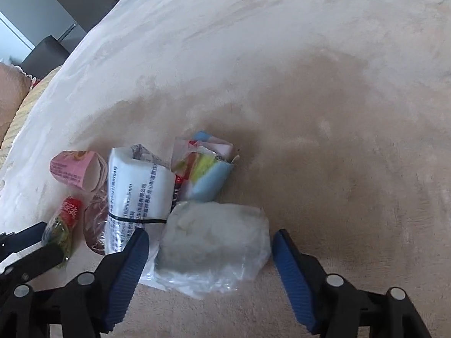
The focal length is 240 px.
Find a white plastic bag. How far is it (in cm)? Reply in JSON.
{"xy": [214, 246], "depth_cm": 9.9}
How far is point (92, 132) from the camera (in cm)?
25.0
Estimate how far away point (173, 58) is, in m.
0.249
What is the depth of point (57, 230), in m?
0.172
